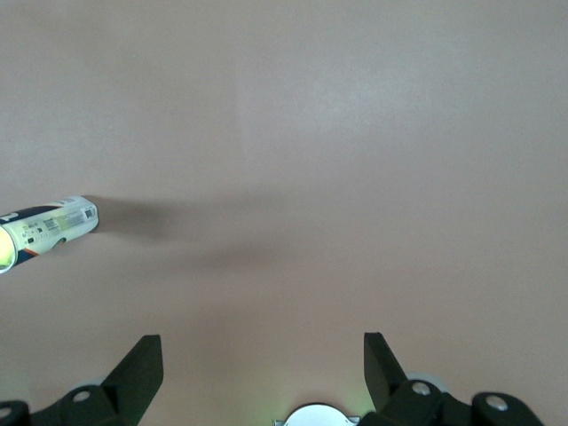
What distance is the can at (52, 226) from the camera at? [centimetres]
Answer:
51.4 centimetres from the camera.
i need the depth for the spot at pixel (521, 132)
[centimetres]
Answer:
Roughly 59.6 centimetres.
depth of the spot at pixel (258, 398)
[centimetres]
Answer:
Around 72.2 centimetres.
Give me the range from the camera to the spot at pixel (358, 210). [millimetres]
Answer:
I'd say 632 millimetres.
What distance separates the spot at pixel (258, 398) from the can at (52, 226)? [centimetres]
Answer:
Estimated: 51.6 centimetres.
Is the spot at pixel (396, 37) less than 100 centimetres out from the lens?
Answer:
Yes
